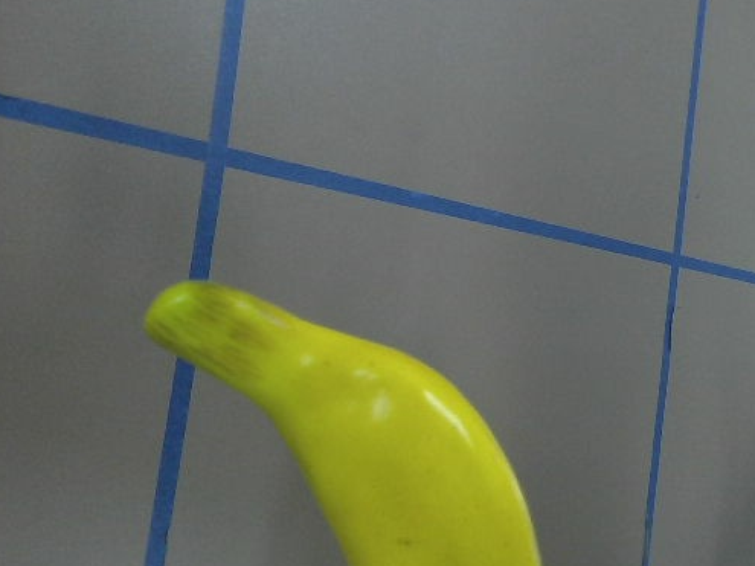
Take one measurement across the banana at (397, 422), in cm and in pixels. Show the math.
Real size ≈ 3.4 cm
Edges: (312, 487), (451, 383)
Size in pixels = √((451 - 312)² + (487 - 383)²) = 174 px
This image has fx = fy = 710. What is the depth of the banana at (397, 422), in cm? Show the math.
Distance from the camera = focal length × real size / size in pixels = 710 × 3.4 / 174 = 13.9 cm
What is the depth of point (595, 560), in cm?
53.4
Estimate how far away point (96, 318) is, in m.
0.329
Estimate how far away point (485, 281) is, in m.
0.465
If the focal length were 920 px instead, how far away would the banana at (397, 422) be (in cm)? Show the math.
Distance from the camera = focal length × real size / size in pixels = 920 × 3.4 / 174 = 18.0 cm
